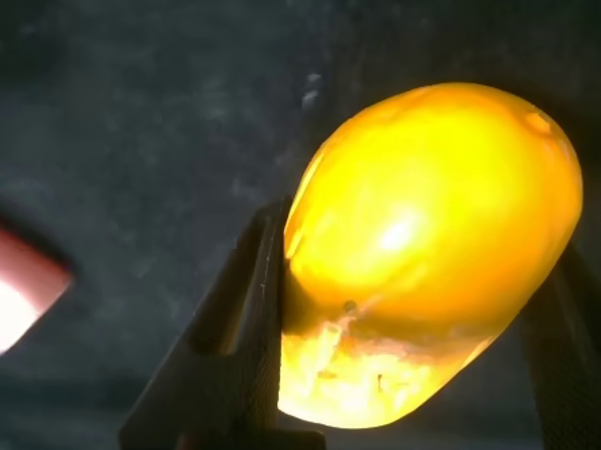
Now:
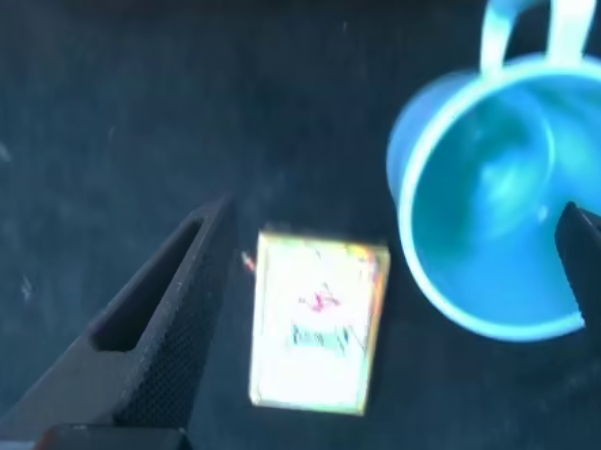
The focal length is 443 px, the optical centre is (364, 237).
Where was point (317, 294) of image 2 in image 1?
out of view
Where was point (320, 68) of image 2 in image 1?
out of view
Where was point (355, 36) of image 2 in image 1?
out of view
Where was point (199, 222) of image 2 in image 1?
on the gripper
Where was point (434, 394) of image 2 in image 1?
out of view
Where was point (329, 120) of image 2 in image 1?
out of view
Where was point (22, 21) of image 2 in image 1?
out of view
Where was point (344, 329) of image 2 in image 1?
out of view
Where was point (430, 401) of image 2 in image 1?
out of view
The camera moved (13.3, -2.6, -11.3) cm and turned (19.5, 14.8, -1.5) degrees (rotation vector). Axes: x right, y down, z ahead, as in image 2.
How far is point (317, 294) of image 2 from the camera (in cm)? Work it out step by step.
Same point in image 1: out of view, so can't triangulate
Depth ≈ 21.6 cm
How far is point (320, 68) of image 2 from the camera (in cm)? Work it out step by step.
Same point in image 1: out of view, so can't triangulate
Depth ≈ 19.5 cm
